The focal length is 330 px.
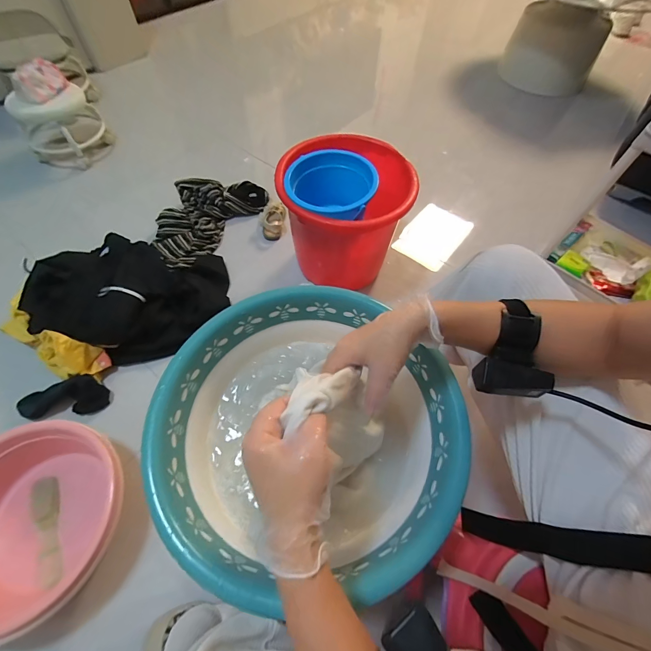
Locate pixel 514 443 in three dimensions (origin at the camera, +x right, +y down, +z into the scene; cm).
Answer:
(23.3, 14.5, 40.9)

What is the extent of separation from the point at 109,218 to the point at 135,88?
0.703 meters

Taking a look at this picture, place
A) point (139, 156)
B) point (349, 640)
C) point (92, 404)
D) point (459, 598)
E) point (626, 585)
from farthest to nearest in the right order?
1. point (139, 156)
2. point (92, 404)
3. point (459, 598)
4. point (626, 585)
5. point (349, 640)

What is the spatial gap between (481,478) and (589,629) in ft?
1.193

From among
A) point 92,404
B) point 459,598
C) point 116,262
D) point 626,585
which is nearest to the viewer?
point 626,585

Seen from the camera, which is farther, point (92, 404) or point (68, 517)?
point (92, 404)

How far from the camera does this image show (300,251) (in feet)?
3.087

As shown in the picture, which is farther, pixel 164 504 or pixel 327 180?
pixel 327 180

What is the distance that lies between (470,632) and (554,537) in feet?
0.579

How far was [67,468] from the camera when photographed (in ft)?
2.274

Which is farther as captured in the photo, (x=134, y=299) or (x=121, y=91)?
(x=121, y=91)

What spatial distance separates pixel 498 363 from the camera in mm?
335

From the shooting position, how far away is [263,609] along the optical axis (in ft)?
0.999

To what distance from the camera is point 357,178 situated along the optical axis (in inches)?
31.21

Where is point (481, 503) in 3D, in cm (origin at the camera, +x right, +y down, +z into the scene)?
(29.6, 33.5, 63.0)

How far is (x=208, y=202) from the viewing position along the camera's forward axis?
107.3cm

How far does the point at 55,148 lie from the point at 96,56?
75.8cm

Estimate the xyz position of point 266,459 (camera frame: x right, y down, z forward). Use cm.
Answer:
(-4.6, 10.4, 26.1)

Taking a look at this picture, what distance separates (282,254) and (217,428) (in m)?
0.656

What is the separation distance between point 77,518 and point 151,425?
46.5cm

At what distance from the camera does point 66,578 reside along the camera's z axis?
22.86 inches

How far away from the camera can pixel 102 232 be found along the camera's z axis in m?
1.189

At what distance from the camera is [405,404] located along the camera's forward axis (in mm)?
528
